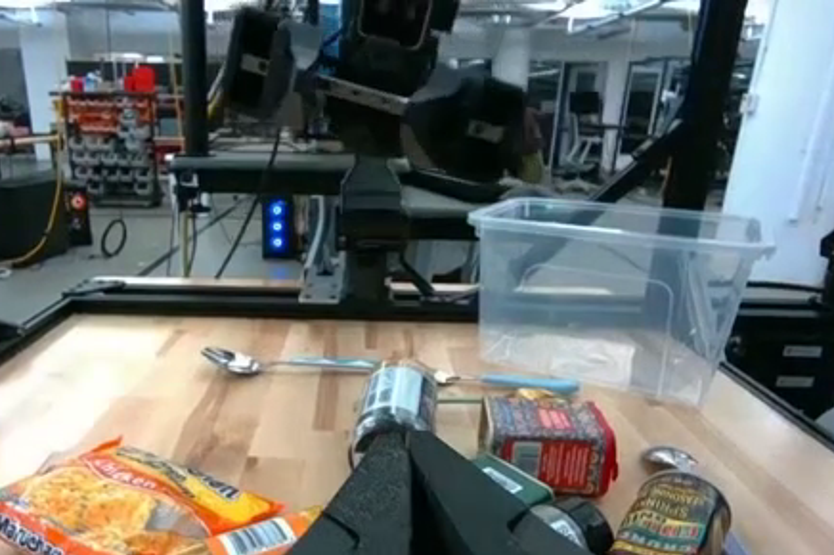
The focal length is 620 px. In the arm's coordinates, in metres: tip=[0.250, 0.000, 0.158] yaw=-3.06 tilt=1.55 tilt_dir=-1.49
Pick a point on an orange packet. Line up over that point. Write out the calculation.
Orange packet: pixel (140, 517)
Going straight down, the gripper lands: below the image
Gap right in the image ~ -0.117 m
Gap up in the image ~ 0.177 m
Image right, in the arm's axes = (cos(yaw), sin(yaw)) = (cos(-3.06), sin(-3.06)) = (-0.997, -0.082)
Image up, in the arm's axes = (-sin(yaw), cos(yaw)) = (0.082, -0.997)
Move = gap right * image right + gap up * image up = -0.117 * (-0.997, -0.082) + 0.177 * (0.082, -0.997) = (0.131, -0.167) m
Target = tip + move = (0.250, 0.000) + (0.131, -0.167) = (0.381, -0.167) m
Distance to move = sqrt(0.131**2 + (-0.167)**2) = 0.212 m
Lined up before moving (within 0.02 m)? 0.212 >= 0.02, so no
